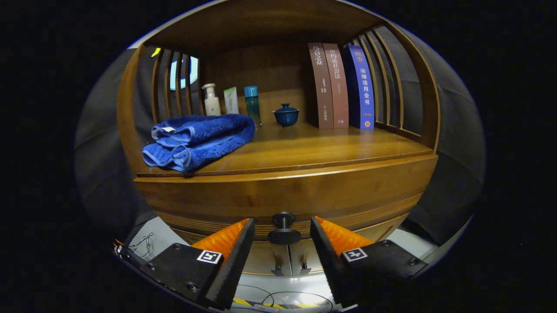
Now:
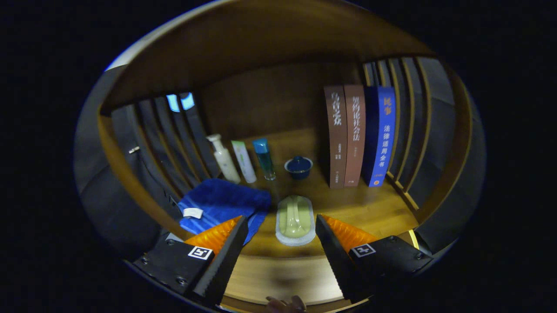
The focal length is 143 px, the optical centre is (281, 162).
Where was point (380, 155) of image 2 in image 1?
[363, 93]
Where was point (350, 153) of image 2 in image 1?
[335, 89]
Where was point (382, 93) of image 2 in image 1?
[353, 48]
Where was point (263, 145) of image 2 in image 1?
[253, 89]
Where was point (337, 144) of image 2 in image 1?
[321, 79]
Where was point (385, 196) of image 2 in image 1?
[381, 134]
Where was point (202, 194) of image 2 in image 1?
[180, 121]
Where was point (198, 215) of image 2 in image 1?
[167, 130]
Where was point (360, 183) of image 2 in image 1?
[350, 125]
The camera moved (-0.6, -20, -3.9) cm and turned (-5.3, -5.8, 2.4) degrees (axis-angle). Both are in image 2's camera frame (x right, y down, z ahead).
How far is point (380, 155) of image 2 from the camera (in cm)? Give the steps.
In image 1: (363, 93)
Lens distortion: too large to triangulate
Depth ≈ 25.4 cm
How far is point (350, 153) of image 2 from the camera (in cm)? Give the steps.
In image 1: (335, 89)
Lens distortion: too large to triangulate
Depth ≈ 27.8 cm
